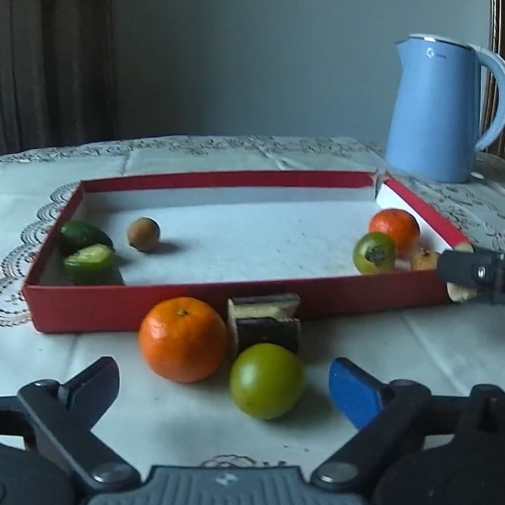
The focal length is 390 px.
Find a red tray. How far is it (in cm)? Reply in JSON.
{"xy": [255, 212], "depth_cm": 35.9}
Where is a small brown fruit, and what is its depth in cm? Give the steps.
Position in the image: (143, 233)
Edge pixels: (143, 217), (143, 251)
Apparent span = 251 - 217 = 34 px
Real span ≈ 2.6 cm
Depth = focal length * real span / apparent span = 390 * 2.6 / 34 = 29.8 cm
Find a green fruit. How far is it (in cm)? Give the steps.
Position in the image: (266, 383)
Edge pixels: (246, 414), (285, 349)
Apparent span = sqrt((285 - 246)^2 + (414 - 349)^2) = 76 px
Real span ≈ 3.3 cm
Depth = focal length * real span / apparent span = 390 * 3.3 / 76 = 16.9 cm
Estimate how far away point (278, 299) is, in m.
0.196
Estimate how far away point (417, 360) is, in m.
0.198
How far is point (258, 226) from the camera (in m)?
0.335
